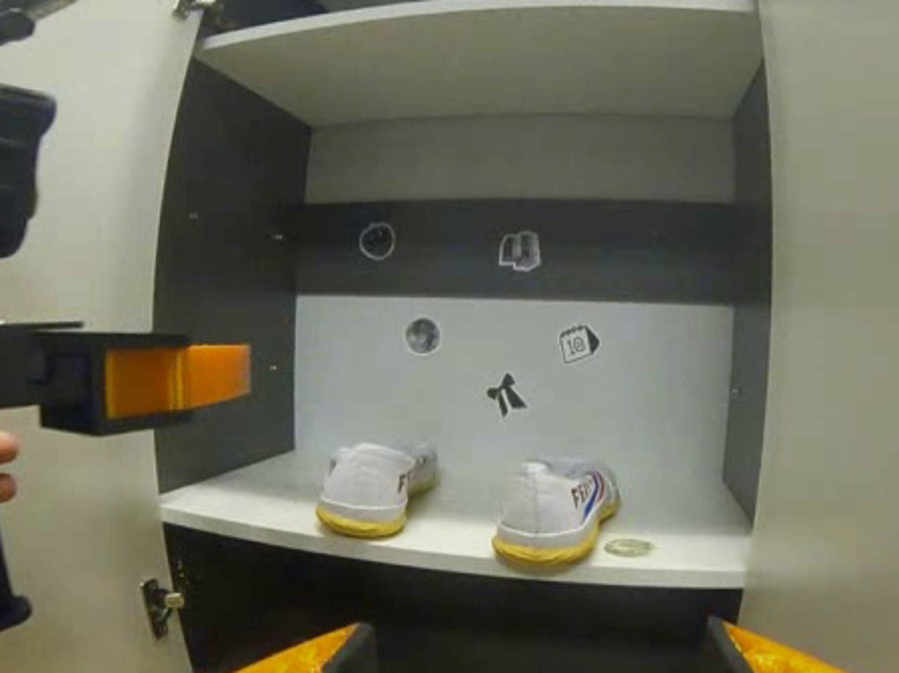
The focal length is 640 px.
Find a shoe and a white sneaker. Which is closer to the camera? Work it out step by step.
Shoe: at (560, 498), depth ≈ 40.5 cm
White sneaker: at (372, 472), depth ≈ 44.7 cm
Compare the depths: 40.5 < 44.7
Closer: shoe
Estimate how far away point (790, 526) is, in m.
0.321
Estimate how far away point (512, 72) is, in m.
0.543
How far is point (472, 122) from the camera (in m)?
0.664
